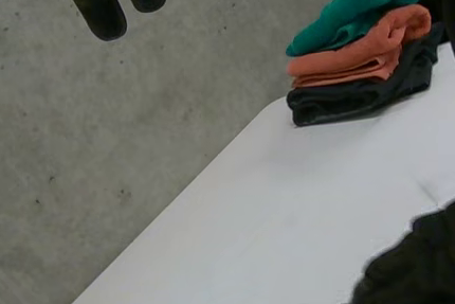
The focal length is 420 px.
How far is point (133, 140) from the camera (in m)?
0.750
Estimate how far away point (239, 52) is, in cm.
99.2
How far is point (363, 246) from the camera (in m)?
0.393
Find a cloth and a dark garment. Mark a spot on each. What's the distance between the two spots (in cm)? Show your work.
Cloth: at (345, 20), depth: about 65.7 cm
Dark garment: at (340, 102), depth: about 65.9 cm
Offset across the image: about 12.9 cm
Depth offset = 65.9 - 65.7 = 0.2 cm
Straight-line distance = sqrt(offset across the image^2 + depth offset^2) = sqrt(12.9^2 + 0.2^2) = 12.9 cm
